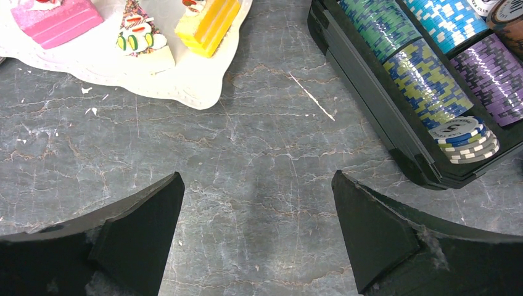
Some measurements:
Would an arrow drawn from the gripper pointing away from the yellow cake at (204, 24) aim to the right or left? right
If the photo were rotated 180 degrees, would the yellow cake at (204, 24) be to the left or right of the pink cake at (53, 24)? left
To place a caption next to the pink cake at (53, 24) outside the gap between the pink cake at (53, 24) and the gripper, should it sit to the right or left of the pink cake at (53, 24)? left
